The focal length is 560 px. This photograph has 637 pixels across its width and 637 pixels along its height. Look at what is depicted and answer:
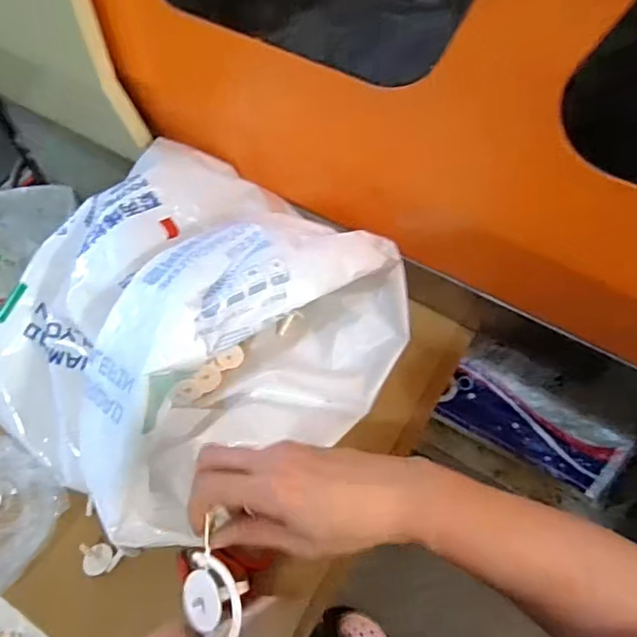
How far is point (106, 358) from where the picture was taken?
49.8 cm

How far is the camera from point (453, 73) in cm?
44.6

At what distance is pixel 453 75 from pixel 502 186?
4.19 inches

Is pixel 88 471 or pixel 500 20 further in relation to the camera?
pixel 88 471

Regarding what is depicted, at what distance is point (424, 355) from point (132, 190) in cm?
40.2

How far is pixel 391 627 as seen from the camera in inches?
47.06

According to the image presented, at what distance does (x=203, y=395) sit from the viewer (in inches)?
26.32

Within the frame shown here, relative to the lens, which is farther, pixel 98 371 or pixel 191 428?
pixel 191 428

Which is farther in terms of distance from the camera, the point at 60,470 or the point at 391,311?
the point at 391,311

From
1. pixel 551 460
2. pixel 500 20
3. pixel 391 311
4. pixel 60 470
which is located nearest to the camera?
pixel 500 20

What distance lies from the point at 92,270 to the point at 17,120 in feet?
2.97

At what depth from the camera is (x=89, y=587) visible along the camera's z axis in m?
0.66

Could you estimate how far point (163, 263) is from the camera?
525mm

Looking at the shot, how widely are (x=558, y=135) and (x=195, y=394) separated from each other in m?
0.46

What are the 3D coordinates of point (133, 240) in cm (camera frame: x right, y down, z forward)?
(-20.3, -8.4, 58.9)

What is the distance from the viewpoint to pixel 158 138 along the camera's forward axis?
0.71 meters

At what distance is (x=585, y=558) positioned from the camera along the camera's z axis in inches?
13.56

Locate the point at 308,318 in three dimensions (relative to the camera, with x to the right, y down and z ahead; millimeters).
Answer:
(-17, 2, 737)

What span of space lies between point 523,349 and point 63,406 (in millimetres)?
948

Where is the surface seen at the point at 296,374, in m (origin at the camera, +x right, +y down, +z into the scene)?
(-0.031, 0.072, 0.689)

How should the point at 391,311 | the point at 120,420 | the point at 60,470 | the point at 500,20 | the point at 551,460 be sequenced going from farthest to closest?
the point at 551,460 → the point at 391,311 → the point at 60,470 → the point at 120,420 → the point at 500,20

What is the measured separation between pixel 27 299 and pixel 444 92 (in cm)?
48.6

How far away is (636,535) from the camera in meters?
1.18
